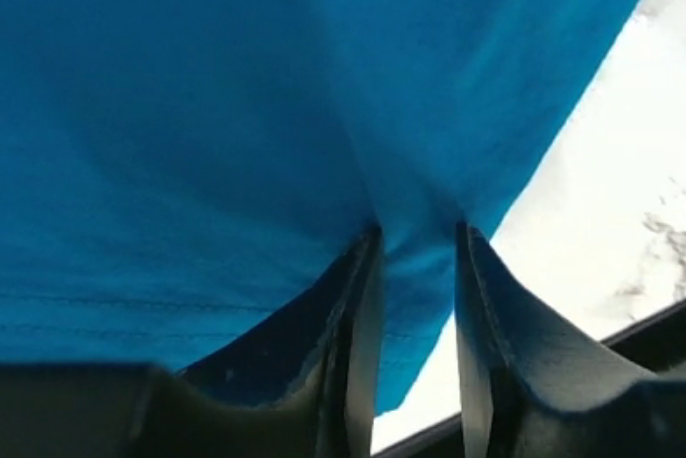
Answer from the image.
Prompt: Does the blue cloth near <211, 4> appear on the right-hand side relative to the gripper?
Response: no

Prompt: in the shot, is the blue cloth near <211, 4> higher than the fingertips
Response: yes

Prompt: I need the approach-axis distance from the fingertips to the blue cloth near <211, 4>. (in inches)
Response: 0.4 inches

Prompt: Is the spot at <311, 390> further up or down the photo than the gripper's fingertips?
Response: down

